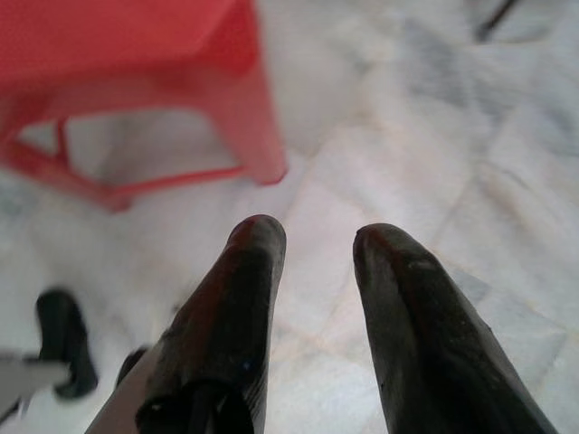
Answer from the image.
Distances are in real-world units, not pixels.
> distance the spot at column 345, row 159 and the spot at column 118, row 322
~499 mm
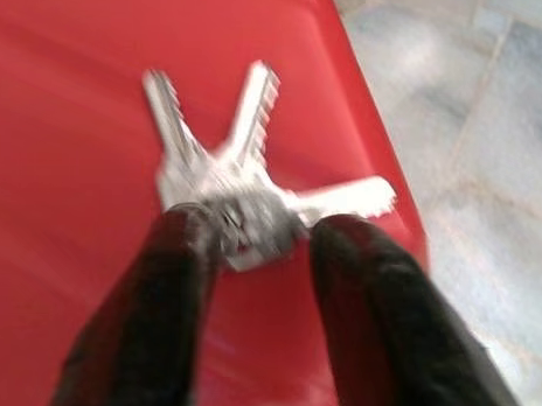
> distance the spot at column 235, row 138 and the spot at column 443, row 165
~486 mm
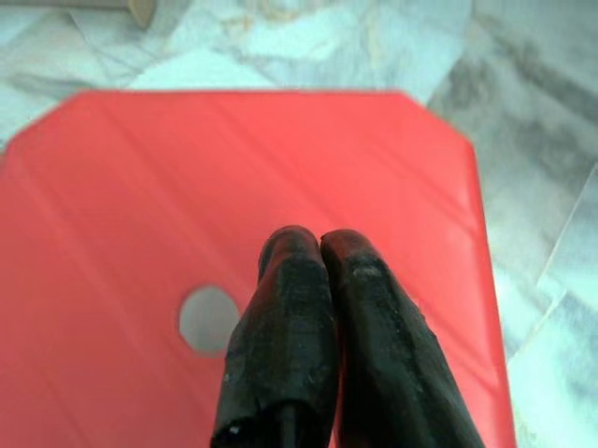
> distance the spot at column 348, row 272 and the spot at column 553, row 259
~674 mm
